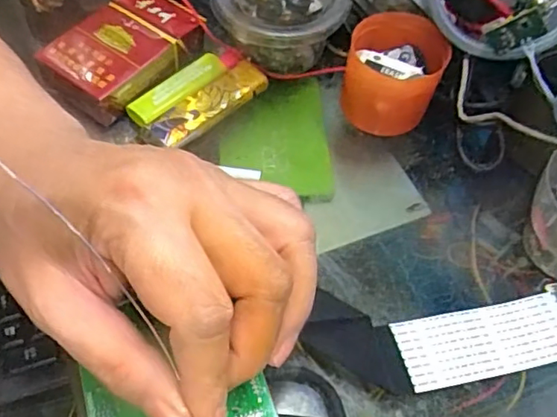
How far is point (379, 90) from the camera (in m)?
0.296
